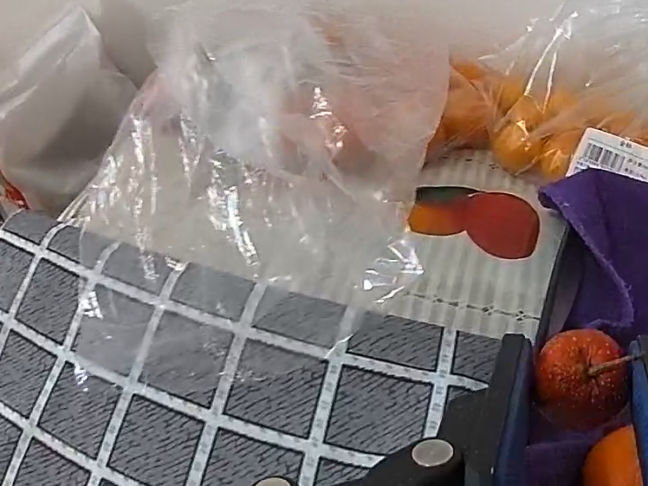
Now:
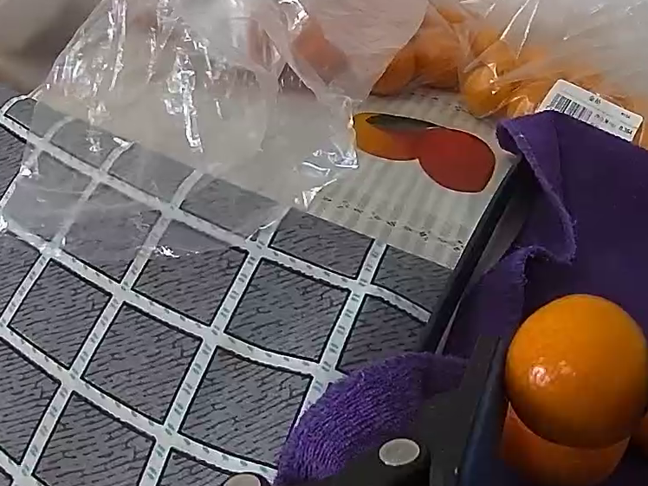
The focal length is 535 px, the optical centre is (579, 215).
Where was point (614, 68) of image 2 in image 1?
[639, 107]
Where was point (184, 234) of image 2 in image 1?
[262, 352]
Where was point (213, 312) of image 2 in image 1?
[308, 424]
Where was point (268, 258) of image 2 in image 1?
[348, 364]
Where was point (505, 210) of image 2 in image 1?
[561, 277]
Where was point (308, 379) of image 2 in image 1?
hidden
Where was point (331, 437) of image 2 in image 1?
out of view
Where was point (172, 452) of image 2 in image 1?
out of view
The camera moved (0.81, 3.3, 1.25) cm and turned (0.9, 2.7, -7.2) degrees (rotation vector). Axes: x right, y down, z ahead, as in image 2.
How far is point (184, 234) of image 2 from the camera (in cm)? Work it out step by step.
In image 1: (262, 352)
Lens distortion: too large to triangulate
Depth: about 16.0 cm
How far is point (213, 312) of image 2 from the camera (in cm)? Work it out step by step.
In image 1: (308, 424)
Lens distortion: too large to triangulate
Depth: about 14.8 cm
